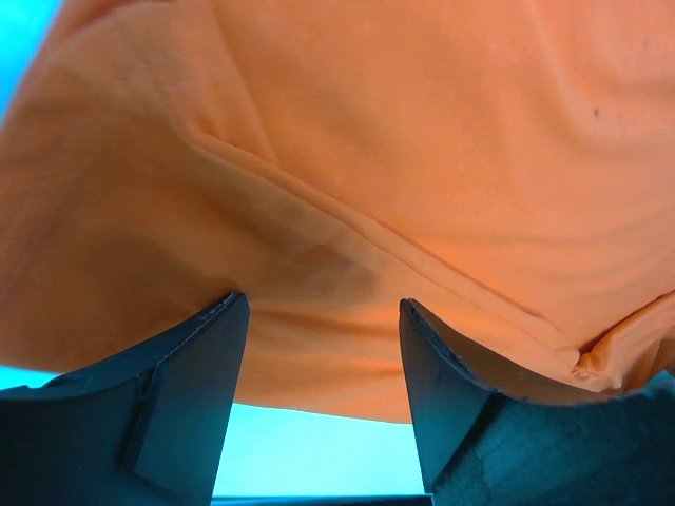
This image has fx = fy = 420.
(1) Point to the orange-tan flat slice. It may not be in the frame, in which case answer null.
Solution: null
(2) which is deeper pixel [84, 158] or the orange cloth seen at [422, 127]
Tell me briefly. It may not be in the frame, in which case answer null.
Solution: The orange cloth seen at [422, 127] lies farther out.
